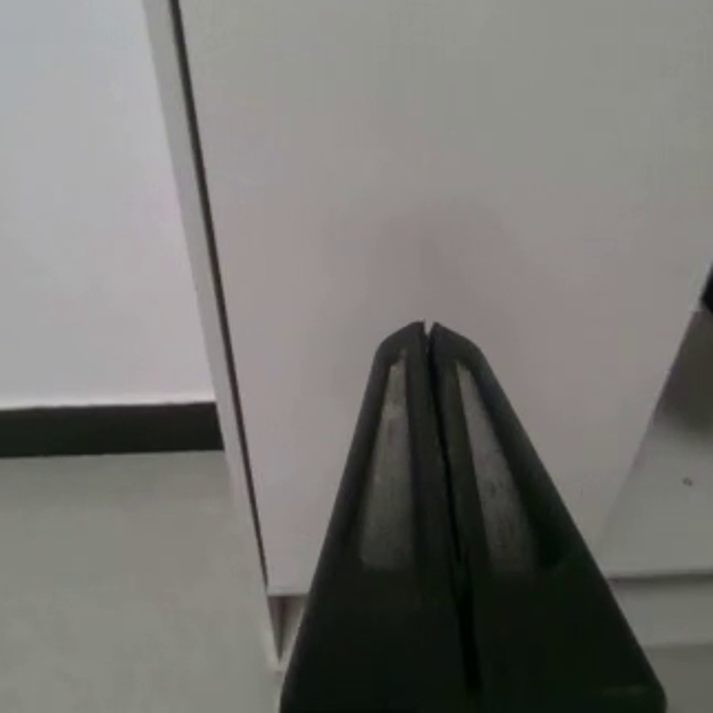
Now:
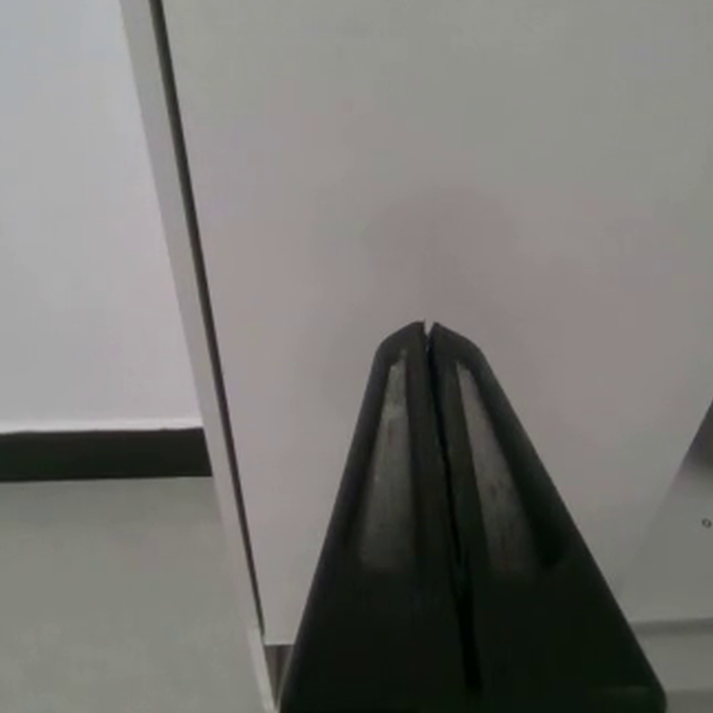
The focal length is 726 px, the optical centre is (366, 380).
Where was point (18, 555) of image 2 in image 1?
[31, 525]
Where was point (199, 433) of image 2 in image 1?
[212, 409]
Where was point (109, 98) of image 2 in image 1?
[117, 81]
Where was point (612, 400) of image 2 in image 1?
[588, 346]
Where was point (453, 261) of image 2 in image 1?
[438, 210]
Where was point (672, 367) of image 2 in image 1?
[641, 313]
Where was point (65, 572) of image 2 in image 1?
[76, 541]
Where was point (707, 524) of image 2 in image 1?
[688, 482]
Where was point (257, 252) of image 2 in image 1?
[262, 202]
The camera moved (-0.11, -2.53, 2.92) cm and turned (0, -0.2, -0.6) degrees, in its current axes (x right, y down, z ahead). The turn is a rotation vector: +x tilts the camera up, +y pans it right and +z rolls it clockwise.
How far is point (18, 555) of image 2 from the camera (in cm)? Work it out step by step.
In image 1: (31, 525)
Lens distortion: small
Corrected for the turn = (31, 525) rotated by (0, 0.2, 0.6) degrees = (33, 521)
Disparity in y = 521 - 555 = -34 px
Pixels from centre = 521 - 380 = 141 px
Depth = (focal length * move down - pixels from centre * move ahead) / disparity = (726 * (-2.53) - 141 * 2.92) / (-34) = (-1836.78 - 411.72) / (-34) = -2248.5 / (-34) = 66.1 cm
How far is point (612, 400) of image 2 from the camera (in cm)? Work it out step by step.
In image 1: (588, 346)
Lens distortion: small
Corrected for the turn = (588, 346) rotated by (0, 0.2, 0.6) degrees = (591, 348)
Disparity in y = 348 - 400 = -52 px
Pixels from centre = 348 - 380 = -32 px
Depth = (focal length * move down - pixels from centre * move ahead) / disparity = (726 * (-2.53) - (-32) * 2.92) / (-52) = (-1836.78 - (-93.44)) / (-52) = -1743.34 / (-52) = 33.5 cm
